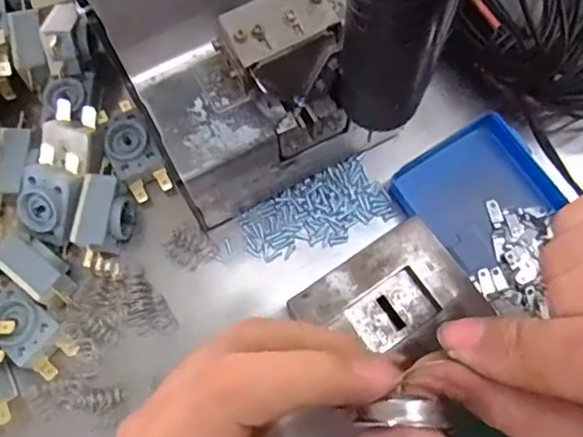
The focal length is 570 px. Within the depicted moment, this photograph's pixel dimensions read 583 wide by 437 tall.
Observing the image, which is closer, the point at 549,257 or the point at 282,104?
the point at 549,257

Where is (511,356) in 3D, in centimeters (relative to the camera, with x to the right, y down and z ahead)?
(5.4, 3.4, 14.2)

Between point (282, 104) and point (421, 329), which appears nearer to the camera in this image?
point (282, 104)

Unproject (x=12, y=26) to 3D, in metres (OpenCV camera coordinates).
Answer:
(-0.156, -0.108, 0.318)

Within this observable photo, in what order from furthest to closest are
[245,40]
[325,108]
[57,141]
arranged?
[57,141] → [325,108] → [245,40]

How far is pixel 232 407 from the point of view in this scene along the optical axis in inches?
5.68

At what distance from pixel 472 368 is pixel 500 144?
0.635 ft

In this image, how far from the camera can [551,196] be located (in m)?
0.303

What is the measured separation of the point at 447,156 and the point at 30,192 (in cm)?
21.8

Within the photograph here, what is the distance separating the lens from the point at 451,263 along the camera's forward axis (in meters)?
0.279

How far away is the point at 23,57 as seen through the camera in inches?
12.50

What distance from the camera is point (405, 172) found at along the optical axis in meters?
0.307

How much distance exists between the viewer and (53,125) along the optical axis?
298 millimetres

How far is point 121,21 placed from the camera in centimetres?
22.2

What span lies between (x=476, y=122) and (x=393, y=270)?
9.9 centimetres

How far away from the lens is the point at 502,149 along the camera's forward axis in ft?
1.027

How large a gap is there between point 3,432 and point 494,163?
0.290 m

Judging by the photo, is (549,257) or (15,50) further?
(15,50)

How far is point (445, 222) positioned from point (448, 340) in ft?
0.516

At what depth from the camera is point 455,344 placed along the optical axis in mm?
154

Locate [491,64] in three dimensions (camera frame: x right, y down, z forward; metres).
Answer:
(0.109, -0.084, 0.312)

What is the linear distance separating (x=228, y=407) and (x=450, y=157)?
0.212 m

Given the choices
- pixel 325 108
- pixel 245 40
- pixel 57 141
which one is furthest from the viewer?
pixel 57 141
